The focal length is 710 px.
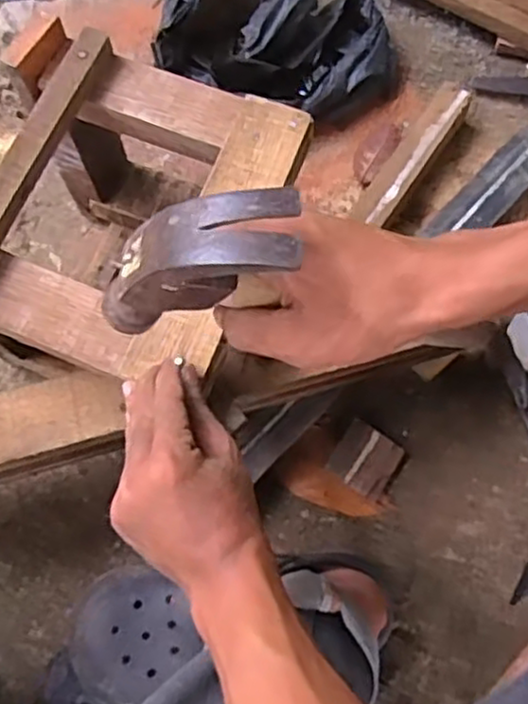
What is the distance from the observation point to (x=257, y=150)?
1.707 feet

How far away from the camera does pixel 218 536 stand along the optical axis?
16.29 inches

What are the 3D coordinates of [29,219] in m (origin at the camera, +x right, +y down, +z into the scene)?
(-0.260, -0.150, 0.789)

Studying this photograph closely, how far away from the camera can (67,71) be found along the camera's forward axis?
20.73 inches

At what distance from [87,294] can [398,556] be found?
401mm

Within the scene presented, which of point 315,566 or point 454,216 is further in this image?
point 454,216

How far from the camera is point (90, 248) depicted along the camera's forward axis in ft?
2.54

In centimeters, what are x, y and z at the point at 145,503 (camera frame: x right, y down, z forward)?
(-6.4, 8.1, 41.0)

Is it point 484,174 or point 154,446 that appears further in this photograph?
point 484,174

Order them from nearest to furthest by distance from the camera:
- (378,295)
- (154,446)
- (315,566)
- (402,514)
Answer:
(378,295) < (154,446) < (315,566) < (402,514)

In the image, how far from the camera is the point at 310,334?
32.4 centimetres

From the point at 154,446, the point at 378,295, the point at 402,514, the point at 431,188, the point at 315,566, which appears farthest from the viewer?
the point at 431,188

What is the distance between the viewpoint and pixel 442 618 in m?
0.69

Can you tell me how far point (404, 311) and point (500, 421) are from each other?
17.91 inches

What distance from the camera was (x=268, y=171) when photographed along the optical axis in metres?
0.52

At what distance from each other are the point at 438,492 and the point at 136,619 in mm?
303

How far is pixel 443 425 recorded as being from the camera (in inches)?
28.93

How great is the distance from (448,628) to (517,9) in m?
0.69

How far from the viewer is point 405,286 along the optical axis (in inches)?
12.55

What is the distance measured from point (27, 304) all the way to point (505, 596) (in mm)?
497

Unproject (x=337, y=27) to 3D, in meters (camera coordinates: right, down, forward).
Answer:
(0.088, -0.392, 0.807)

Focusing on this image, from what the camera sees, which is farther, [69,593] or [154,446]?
[69,593]

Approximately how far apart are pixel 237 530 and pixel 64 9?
636 millimetres
